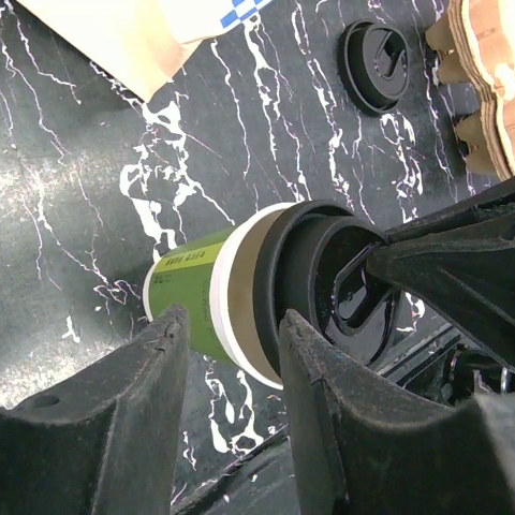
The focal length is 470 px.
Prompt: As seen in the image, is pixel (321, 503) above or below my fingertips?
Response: below

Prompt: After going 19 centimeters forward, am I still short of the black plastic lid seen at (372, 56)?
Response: yep

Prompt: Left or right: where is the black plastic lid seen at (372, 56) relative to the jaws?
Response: right

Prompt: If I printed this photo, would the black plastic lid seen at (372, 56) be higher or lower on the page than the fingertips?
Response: higher

